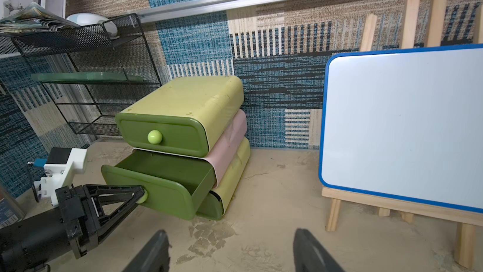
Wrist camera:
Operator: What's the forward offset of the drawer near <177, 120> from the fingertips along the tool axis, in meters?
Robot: 0.237 meters
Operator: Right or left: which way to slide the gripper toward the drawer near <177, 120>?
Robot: Left
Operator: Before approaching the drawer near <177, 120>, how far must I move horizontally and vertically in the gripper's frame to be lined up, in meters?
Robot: Left by 0.093 meters, then down by 0.048 meters
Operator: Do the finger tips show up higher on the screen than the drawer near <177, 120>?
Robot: No
